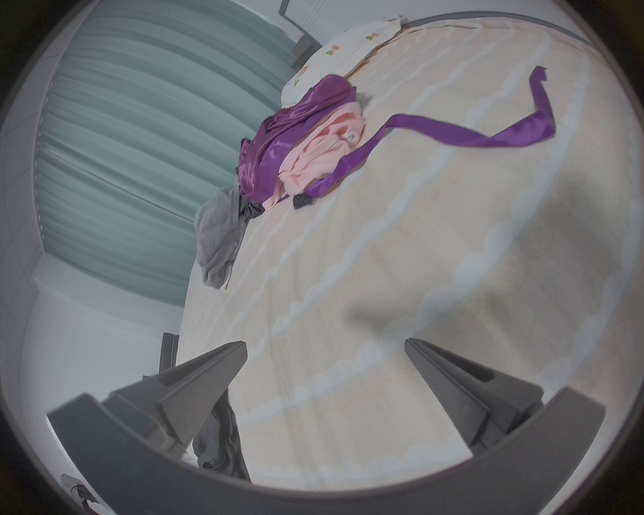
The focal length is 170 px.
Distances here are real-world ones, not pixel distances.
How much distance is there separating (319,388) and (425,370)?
94 millimetres

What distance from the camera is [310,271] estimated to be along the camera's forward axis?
18.2cm

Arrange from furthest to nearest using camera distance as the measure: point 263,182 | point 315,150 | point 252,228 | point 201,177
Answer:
point 201,177 > point 252,228 > point 263,182 > point 315,150

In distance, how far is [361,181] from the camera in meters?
0.170

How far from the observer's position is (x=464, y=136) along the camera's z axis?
0.096m

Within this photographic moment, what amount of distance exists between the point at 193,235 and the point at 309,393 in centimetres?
191.5

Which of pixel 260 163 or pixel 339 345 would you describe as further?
pixel 260 163

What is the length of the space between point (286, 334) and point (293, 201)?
18.3 cm

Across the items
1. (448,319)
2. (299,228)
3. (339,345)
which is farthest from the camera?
(299,228)

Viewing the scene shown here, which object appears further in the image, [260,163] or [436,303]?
[260,163]

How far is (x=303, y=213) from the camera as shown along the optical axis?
0.766 feet

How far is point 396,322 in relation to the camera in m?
0.103

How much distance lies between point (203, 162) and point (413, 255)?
5.288ft

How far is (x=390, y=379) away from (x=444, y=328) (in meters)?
0.046

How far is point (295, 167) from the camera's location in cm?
22.2

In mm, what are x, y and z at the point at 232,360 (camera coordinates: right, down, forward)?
(-45, 51, 73)

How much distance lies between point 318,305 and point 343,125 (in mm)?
210

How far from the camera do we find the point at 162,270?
1656 millimetres

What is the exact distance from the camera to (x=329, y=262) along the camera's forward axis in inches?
6.53

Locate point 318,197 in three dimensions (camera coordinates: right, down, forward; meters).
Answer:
(-0.005, -0.078, 0.219)

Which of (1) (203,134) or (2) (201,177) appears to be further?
(2) (201,177)

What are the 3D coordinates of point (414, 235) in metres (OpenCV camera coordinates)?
(0.066, -0.016, 0.113)

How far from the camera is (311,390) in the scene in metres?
0.128
